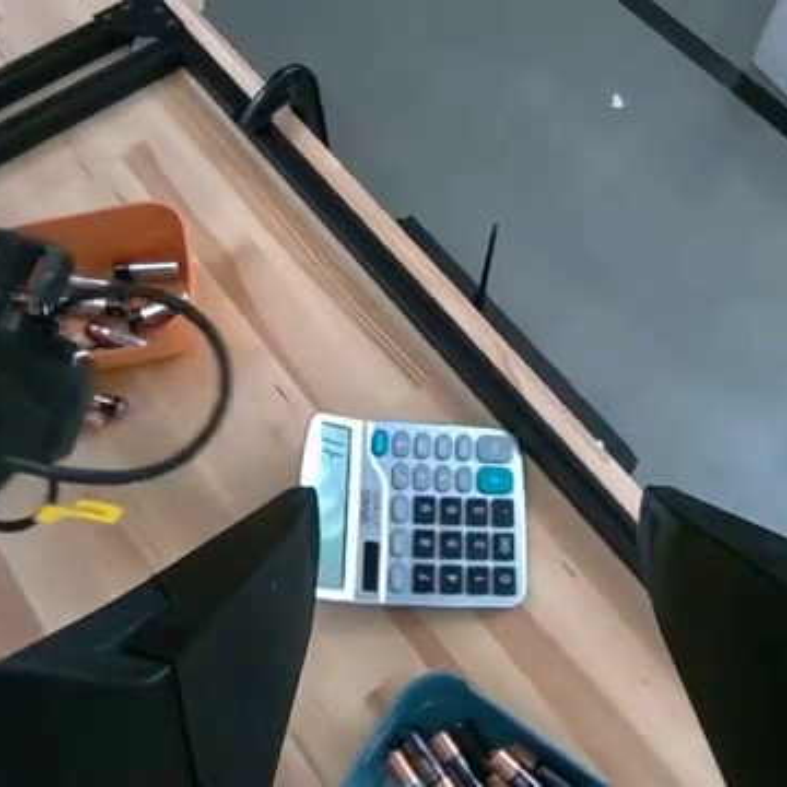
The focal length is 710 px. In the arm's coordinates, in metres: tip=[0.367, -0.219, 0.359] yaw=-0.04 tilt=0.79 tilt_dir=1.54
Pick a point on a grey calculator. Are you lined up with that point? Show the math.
Grey calculator: at (420, 510)
Where the gripper would land if lowered vertically: (442, 669)
Offset right in the image ≈ -0.013 m
Offset up in the image ≈ 0.095 m
Image right, in the arm's axes = (cos(yaw), sin(yaw)) = (cos(-0.04), sin(-0.04)) = (0.999, -0.040)
Image up, in the arm's axes = (-sin(yaw), cos(yaw)) = (0.040, 0.999)
Move = offset right * image right + offset up * image up = -0.013 * (0.999, -0.040) + 0.095 * (0.040, 0.999) = (-0.009, 0.095) m
Target = tip + move = (0.367, -0.219) + (-0.009, 0.095) = (0.358, -0.124) m
Distance to move = sqrt((-0.009)^2 + 0.095^2) = 0.095 m
Lined up (within 0.02 m)? 0.095 >= 0.02, so no
